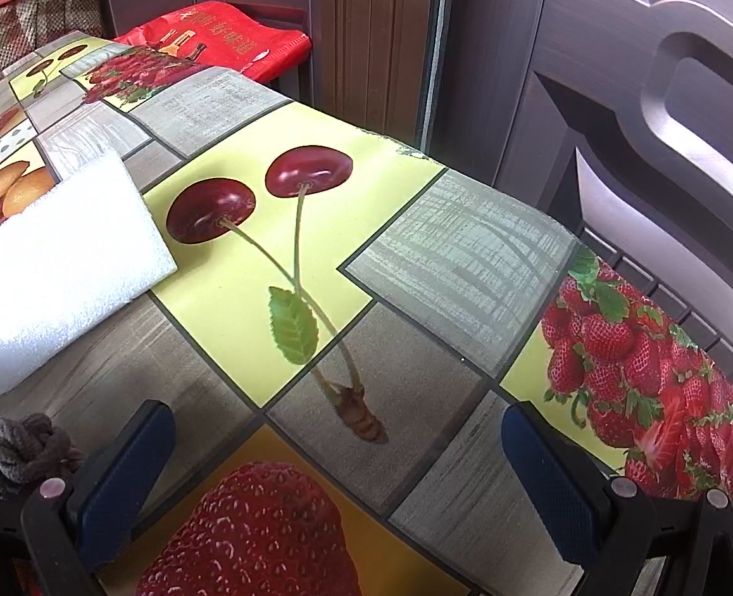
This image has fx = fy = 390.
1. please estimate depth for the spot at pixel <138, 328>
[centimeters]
12.1 centimeters
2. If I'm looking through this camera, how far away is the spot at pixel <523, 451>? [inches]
3.7 inches
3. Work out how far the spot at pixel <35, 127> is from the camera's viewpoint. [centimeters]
20.3 centimeters
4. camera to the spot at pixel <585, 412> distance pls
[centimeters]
11.1 centimeters
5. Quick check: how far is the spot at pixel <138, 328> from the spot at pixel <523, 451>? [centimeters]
12.9 centimeters
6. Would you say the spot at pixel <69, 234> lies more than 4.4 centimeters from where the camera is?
Yes
